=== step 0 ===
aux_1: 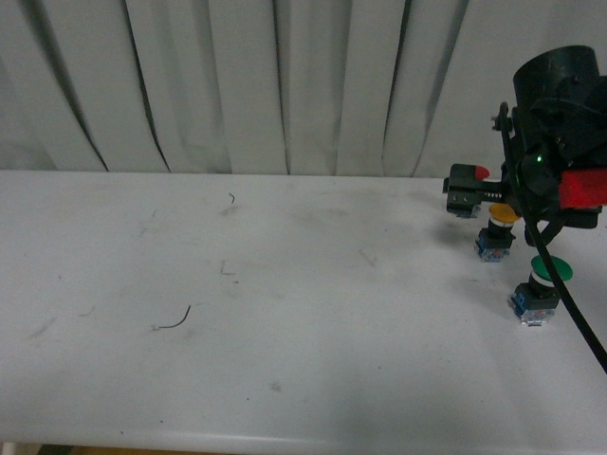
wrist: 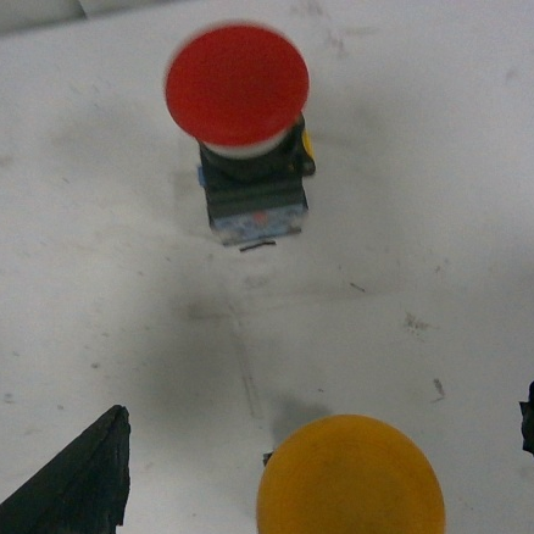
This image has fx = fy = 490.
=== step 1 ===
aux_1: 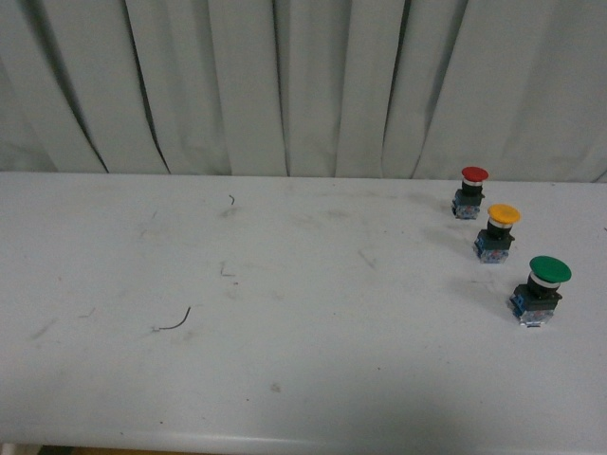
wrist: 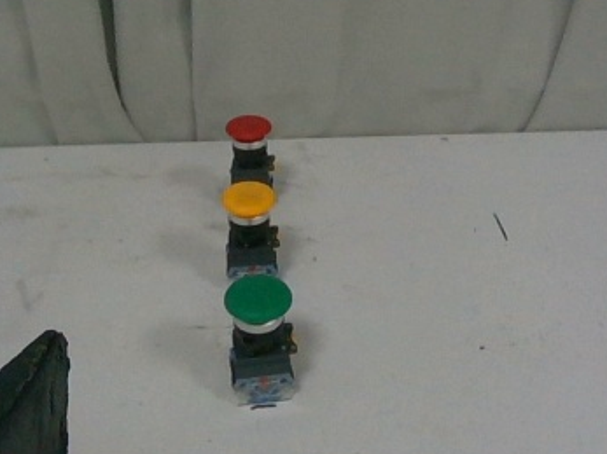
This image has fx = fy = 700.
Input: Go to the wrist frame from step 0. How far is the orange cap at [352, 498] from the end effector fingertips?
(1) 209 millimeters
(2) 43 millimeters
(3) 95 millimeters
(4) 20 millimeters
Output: 4
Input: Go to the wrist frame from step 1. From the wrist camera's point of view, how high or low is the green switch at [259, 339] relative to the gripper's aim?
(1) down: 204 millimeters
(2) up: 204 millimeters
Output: 1
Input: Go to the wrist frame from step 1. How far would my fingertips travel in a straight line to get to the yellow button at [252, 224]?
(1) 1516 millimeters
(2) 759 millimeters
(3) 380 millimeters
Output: 3
